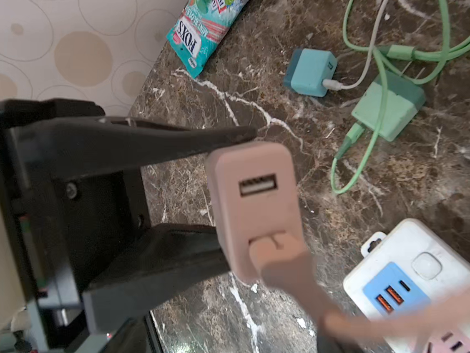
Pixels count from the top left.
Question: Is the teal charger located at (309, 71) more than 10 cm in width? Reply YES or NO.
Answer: NO

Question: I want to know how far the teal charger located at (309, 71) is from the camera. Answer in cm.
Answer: 29.8 cm

